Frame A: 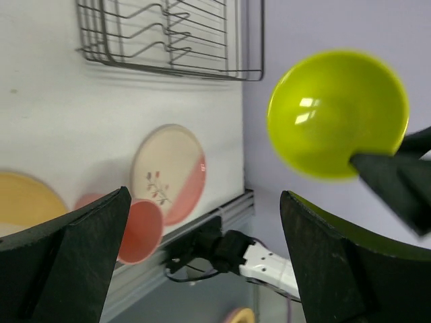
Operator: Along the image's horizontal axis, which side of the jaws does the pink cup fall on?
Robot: left
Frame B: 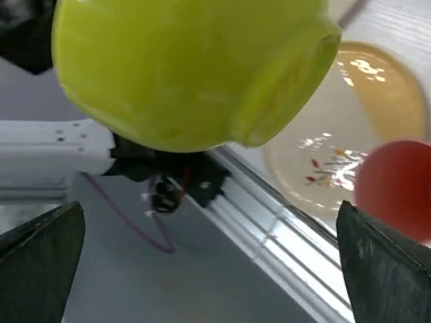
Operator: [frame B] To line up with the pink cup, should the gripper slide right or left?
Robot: right
